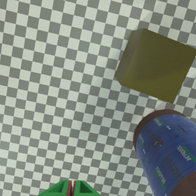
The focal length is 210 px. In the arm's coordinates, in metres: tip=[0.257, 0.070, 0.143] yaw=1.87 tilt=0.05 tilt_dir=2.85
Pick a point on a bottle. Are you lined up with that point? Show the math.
Bottle: at (190, 160)
Spot straight below the gripper: (81, 113)
Offset right in the image: about 0.068 m
Offset up in the image: about 0.001 m
Image right, in the arm's axes = (cos(yaw), sin(yaw)) = (cos(1.87), sin(1.87)) = (-0.295, 0.956)
Image up, in the arm's axes = (-sin(yaw), cos(yaw)) = (-0.956, -0.295)
Move = offset right * image right + offset up * image up = 0.068 * (-0.295, 0.956) + 0.001 * (-0.956, -0.295) = (-0.021, 0.065) m
New position = tip + move = (0.257, 0.070) + (-0.021, 0.065) = (0.236, 0.135) m
Distance to move = sqrt((-0.021)^2 + 0.065^2) = 0.068 m
Lined up (within 0.02 m)? 0.068 >= 0.02, so no
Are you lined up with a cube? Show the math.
Cube: at (154, 65)
Spot straight below the gripper: (81, 113)
Offset right in the image: about 0.055 m
Offset up in the image: about 0.052 m
Image right, in the arm's axes = (cos(yaw), sin(yaw)) = (cos(1.87), sin(1.87)) = (-0.295, 0.956)
Image up, in the arm's axes = (-sin(yaw), cos(yaw)) = (-0.956, -0.295)
Move = offset right * image right + offset up * image up = 0.055 * (-0.295, 0.956) + 0.052 * (-0.956, -0.295) = (-0.066, 0.037) m
New position = tip + move = (0.257, 0.070) + (-0.066, 0.037) = (0.191, 0.107) m
Distance to move = sqrt((-0.066)^2 + 0.037^2) = 0.076 m
Lined up (within 0.02 m)? 0.076 >= 0.02, so no
